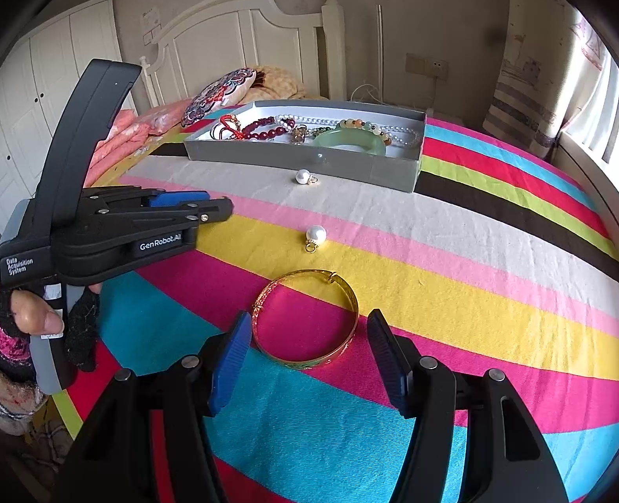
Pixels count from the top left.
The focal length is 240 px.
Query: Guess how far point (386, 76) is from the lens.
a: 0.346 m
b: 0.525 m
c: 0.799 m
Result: c
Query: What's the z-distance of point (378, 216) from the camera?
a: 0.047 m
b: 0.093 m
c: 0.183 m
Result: c
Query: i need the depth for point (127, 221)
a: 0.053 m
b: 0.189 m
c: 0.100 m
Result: c
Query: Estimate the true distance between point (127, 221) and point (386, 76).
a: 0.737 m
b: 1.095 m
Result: b
